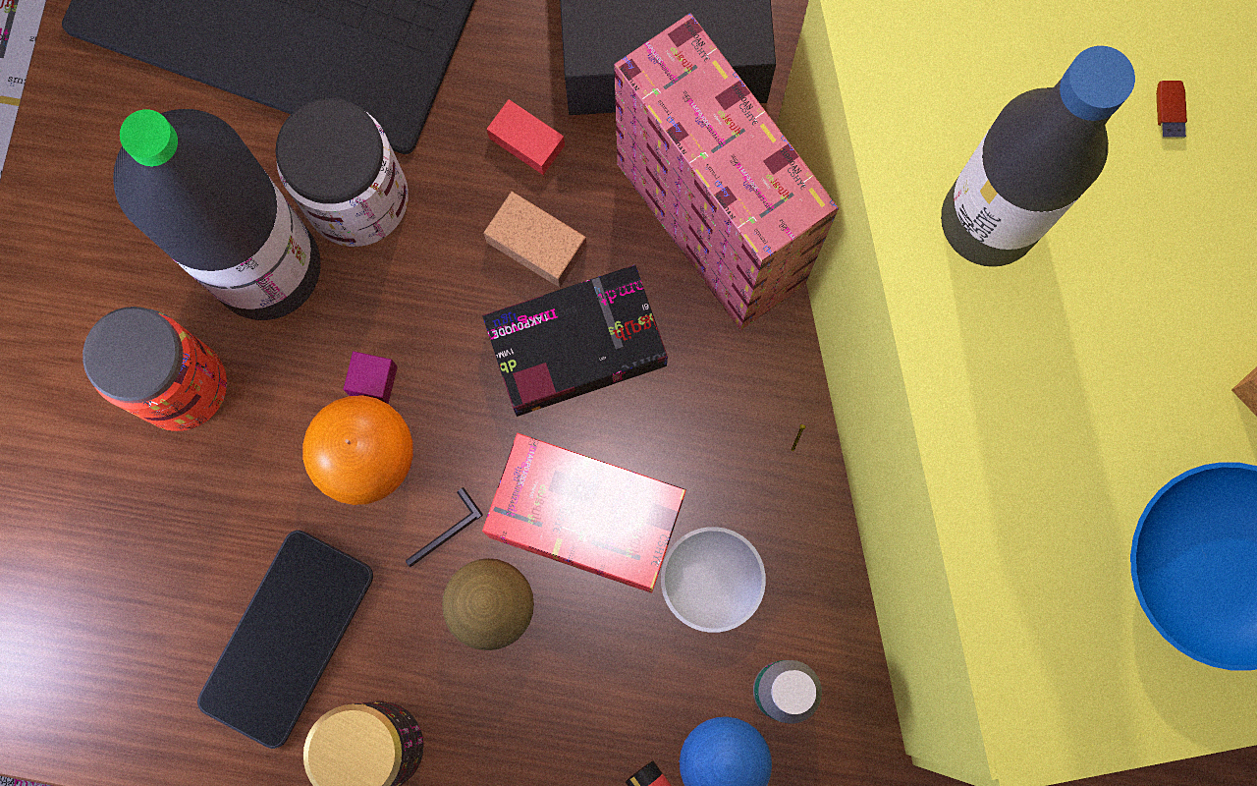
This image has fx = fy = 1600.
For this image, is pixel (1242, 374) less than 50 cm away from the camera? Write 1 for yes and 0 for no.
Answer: 0
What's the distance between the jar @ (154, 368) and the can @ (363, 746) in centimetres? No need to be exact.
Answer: The real-world distance between the jar @ (154, 368) and the can @ (363, 746) is approximately 30 cm.
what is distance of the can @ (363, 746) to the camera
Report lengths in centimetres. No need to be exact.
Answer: The depth of the can @ (363, 746) is 107 cm.
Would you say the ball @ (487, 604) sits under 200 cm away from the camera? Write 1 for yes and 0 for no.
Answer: 1
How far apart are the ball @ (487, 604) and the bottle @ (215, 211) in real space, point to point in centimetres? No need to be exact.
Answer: The real-world distance between the ball @ (487, 604) and the bottle @ (215, 211) is approximately 34 cm.
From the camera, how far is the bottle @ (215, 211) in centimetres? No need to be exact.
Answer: The image puts the bottle @ (215, 211) at a depth of 101 cm.
